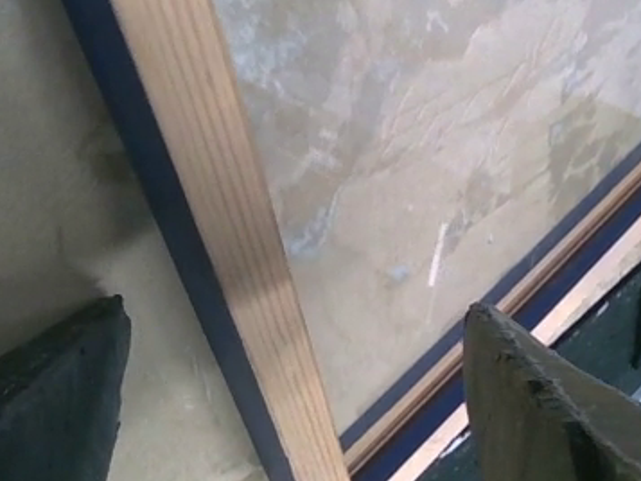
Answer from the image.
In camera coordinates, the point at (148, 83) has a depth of 11 centimetres.
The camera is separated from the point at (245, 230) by 14 centimetres.
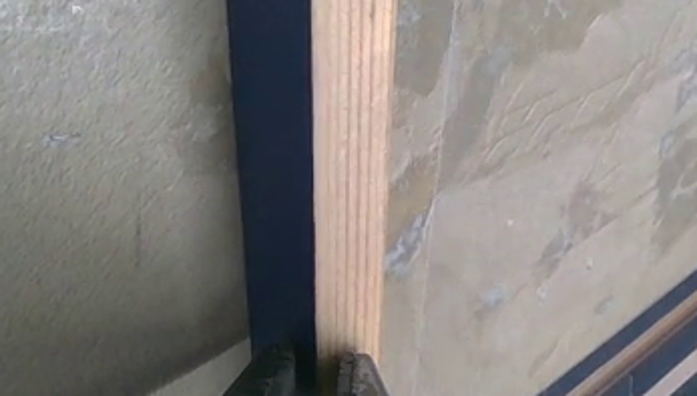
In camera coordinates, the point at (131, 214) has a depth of 13 centimetres.
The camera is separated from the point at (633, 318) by 29 centimetres.
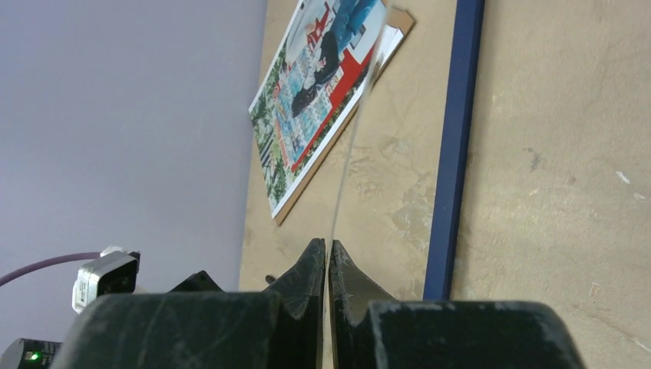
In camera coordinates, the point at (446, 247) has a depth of 29 centimetres.
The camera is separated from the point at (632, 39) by 20 centimetres.
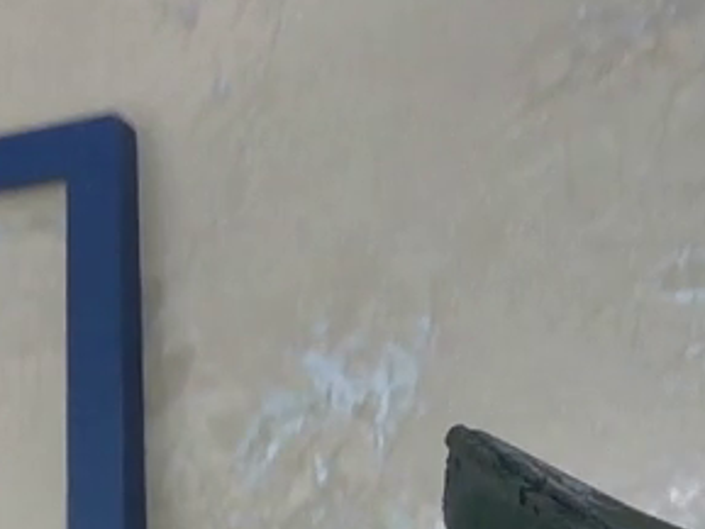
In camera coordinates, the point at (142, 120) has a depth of 39 centimetres.
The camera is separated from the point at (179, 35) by 40 centimetres.
